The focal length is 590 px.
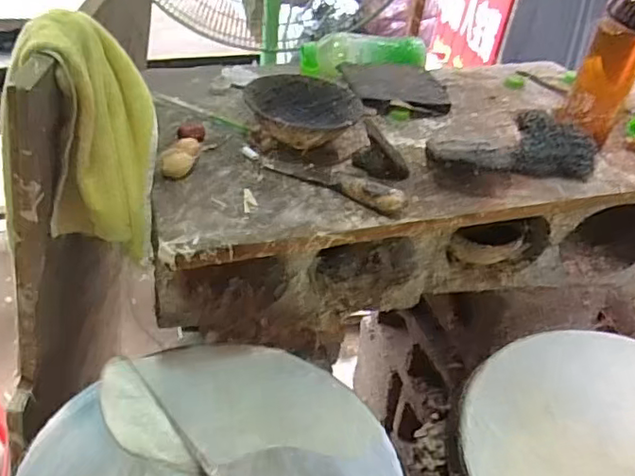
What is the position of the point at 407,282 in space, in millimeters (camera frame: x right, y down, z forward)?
(125, 62, 820)

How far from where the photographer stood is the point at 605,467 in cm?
60.8

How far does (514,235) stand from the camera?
0.85 meters

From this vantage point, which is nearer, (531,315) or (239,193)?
(239,193)

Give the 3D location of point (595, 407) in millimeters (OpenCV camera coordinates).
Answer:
(309, 188, 660)

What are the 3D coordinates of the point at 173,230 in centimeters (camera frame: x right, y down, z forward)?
(-14.6, -0.7, 59.0)

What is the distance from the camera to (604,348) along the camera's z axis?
730 millimetres

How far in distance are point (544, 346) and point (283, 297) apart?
33.8 cm

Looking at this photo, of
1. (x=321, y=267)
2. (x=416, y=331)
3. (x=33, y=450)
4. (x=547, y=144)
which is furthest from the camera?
(x=416, y=331)

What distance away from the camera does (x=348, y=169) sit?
72.4 cm

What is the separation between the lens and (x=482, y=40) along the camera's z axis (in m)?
2.68

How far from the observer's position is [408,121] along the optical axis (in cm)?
82.0

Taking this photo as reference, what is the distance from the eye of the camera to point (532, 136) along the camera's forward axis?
2.434ft

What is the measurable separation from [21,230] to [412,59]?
2.139 ft

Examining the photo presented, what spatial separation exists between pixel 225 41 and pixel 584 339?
0.93 meters

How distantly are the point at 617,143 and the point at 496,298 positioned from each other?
27.8 cm

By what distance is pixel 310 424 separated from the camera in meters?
0.61

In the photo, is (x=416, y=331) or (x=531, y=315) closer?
(x=531, y=315)

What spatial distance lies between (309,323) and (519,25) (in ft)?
5.71

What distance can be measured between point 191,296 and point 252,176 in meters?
0.19

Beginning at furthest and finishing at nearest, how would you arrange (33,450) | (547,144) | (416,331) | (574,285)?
(416,331), (574,285), (547,144), (33,450)

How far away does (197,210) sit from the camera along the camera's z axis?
0.63m

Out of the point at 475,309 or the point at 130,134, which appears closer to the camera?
the point at 130,134
